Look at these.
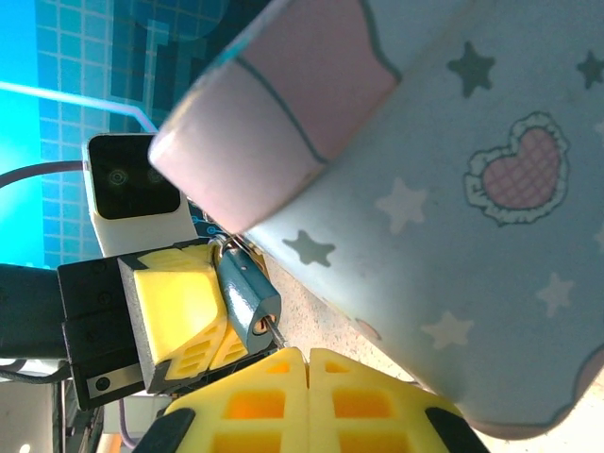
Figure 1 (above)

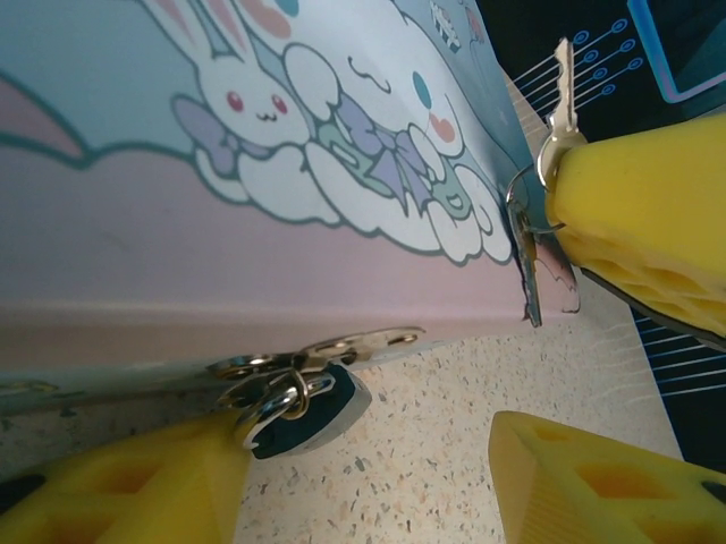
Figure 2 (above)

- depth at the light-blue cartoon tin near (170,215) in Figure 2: 0.03 metres.
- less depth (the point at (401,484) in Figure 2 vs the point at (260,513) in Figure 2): The point at (260,513) in Figure 2.
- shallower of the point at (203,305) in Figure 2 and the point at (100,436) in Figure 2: The point at (203,305) in Figure 2.
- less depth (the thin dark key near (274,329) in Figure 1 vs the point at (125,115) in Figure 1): The thin dark key near (274,329) in Figure 1.
